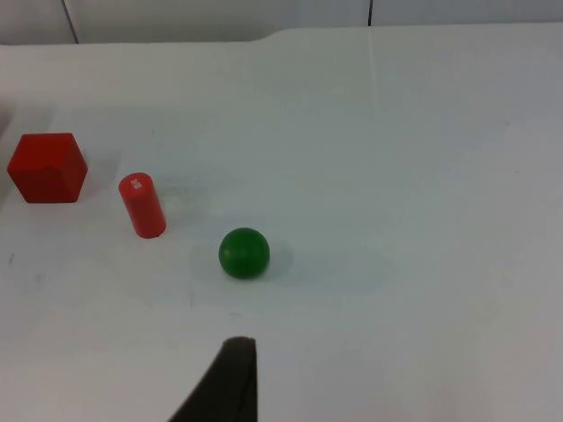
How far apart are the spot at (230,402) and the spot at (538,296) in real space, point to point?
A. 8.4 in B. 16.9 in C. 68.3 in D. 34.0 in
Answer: B
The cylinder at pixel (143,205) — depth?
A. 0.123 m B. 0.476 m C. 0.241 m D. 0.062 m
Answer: B
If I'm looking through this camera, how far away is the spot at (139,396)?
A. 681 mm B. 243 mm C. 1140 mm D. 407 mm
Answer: D
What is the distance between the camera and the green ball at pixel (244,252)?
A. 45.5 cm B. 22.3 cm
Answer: A
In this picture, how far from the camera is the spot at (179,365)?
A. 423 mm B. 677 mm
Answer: A
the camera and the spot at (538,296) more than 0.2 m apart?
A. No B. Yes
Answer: B
